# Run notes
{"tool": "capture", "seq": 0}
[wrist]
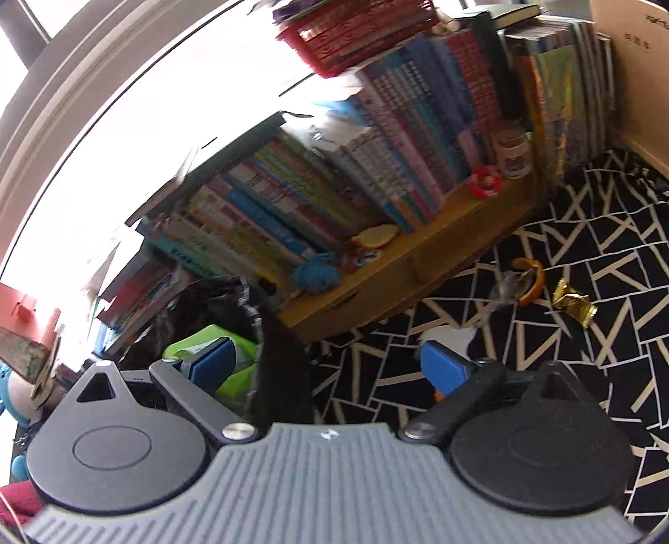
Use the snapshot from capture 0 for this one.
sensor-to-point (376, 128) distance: 33.2 cm
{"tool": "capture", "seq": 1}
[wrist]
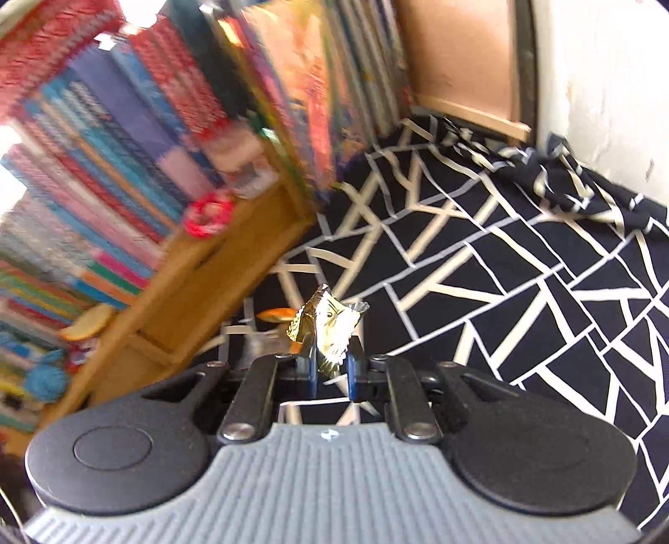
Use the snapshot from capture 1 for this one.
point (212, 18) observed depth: 21.5 cm
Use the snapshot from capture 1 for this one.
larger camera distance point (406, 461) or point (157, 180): point (157, 180)
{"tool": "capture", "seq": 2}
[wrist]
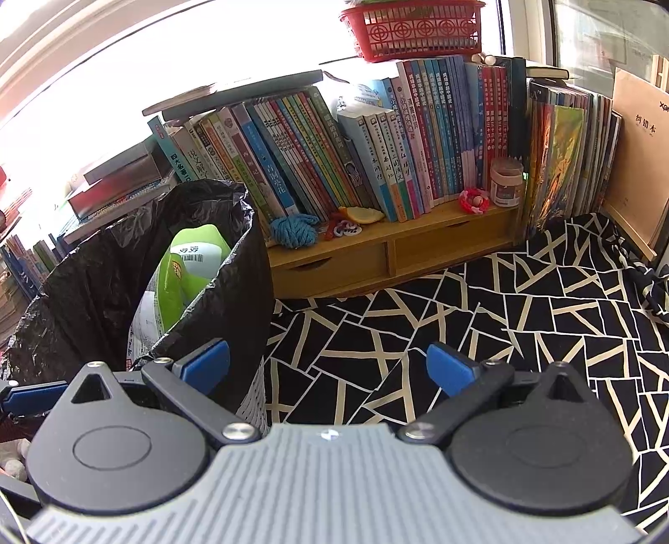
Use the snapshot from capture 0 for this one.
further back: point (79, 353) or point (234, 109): point (234, 109)
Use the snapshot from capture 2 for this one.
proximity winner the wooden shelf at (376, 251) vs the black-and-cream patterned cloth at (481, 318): the black-and-cream patterned cloth
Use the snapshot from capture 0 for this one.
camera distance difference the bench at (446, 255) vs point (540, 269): 10.8 cm
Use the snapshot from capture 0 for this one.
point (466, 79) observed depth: 33.4 cm
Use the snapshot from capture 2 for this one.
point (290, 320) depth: 45.3 cm
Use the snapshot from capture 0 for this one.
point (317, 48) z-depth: 30.7 cm
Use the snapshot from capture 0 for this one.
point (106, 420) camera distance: 4.6 cm
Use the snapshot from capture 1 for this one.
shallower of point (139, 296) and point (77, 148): point (77, 148)
